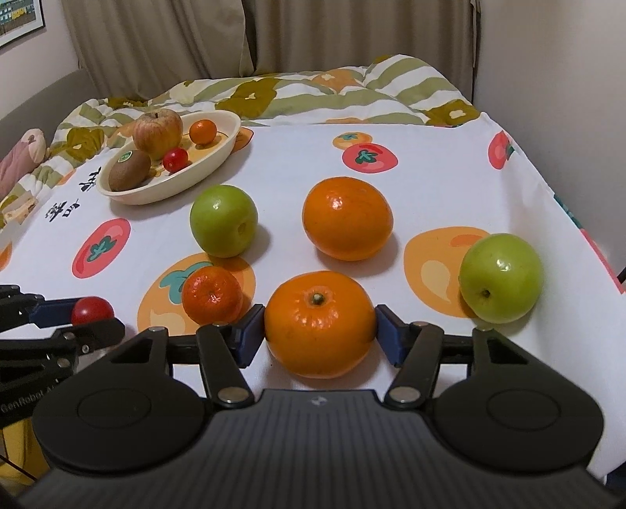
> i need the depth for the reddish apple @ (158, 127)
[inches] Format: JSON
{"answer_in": 11.9}
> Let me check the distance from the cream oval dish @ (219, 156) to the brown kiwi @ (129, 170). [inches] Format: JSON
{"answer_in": 4.5}
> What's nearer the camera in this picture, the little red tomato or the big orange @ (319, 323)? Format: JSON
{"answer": "big orange"}
